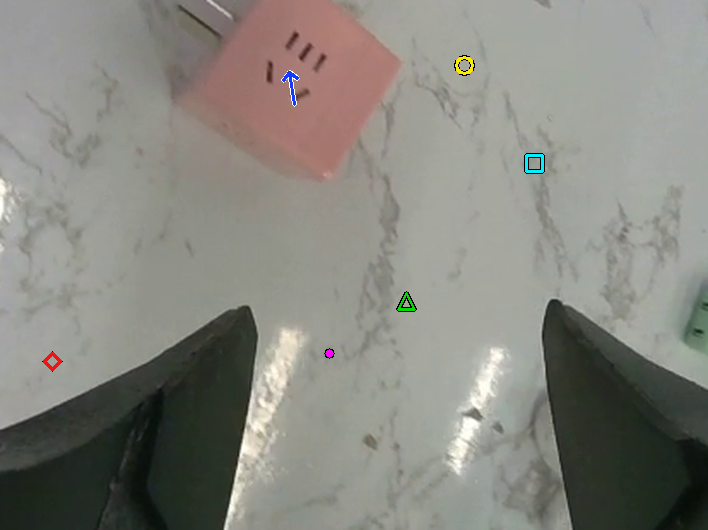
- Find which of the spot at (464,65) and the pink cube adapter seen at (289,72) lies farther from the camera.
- the spot at (464,65)
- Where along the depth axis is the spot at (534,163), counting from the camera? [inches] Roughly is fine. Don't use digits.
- fourteen inches
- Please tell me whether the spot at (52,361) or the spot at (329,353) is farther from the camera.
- the spot at (329,353)
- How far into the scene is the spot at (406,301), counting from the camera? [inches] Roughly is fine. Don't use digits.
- fourteen inches
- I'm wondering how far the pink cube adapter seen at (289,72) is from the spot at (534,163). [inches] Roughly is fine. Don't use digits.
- seven inches
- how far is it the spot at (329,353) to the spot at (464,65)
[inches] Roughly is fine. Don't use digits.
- six inches
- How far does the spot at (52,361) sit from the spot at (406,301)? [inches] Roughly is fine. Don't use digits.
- six inches
